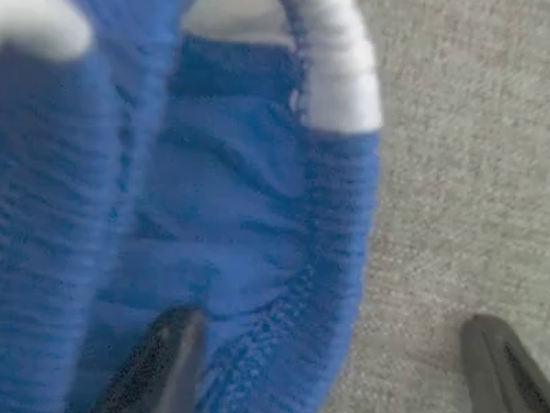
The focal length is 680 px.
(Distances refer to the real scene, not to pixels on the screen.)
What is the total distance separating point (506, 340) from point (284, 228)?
3.6cm

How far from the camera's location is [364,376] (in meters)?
0.098

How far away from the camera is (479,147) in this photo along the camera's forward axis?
0.102 meters

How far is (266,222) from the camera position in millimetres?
103

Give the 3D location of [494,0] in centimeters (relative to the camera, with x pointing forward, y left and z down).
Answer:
(10.6, -3.4, -3.2)

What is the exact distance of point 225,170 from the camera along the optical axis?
0.103 m

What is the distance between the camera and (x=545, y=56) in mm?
104

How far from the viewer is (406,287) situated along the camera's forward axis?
0.100m

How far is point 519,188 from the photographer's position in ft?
0.330

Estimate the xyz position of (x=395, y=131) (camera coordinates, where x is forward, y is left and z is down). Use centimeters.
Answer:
(10.4, -1.8, -1.1)

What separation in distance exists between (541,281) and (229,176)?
4.9 centimetres

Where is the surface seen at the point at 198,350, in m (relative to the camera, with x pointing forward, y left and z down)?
(0.094, 0.011, 0.020)

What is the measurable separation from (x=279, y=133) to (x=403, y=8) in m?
0.028

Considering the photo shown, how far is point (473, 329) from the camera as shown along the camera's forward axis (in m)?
0.094

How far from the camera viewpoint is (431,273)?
0.100 m
